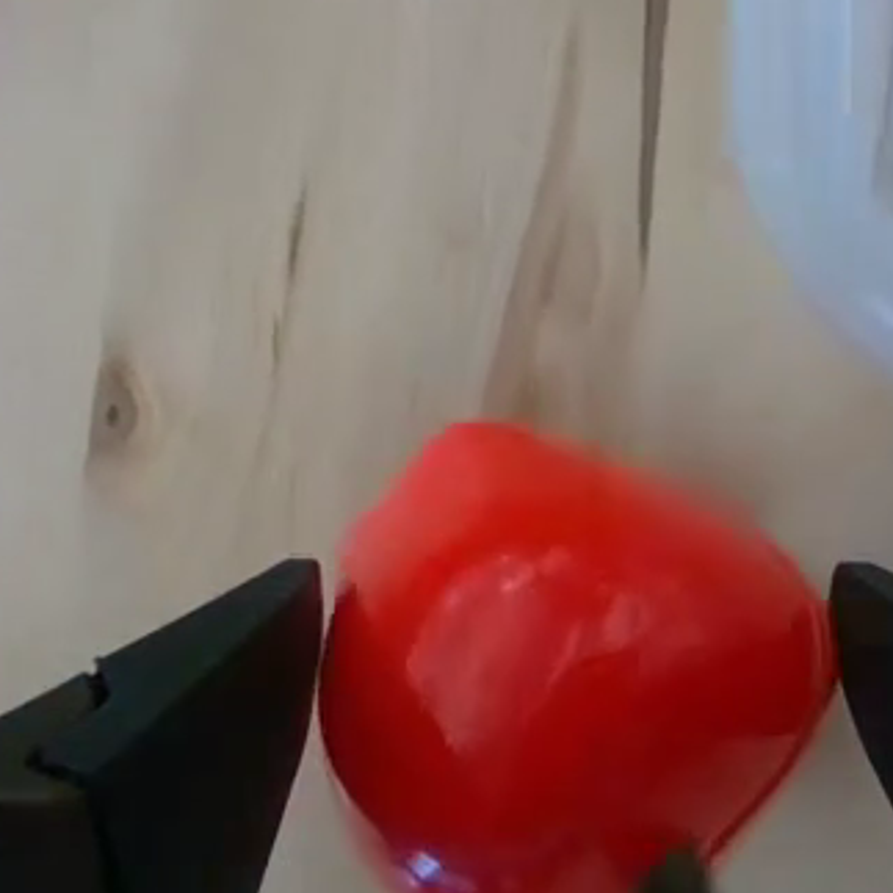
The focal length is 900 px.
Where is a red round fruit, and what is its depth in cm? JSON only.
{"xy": [573, 667], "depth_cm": 8.3}
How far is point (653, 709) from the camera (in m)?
0.084
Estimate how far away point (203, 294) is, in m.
0.146
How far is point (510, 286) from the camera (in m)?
0.139
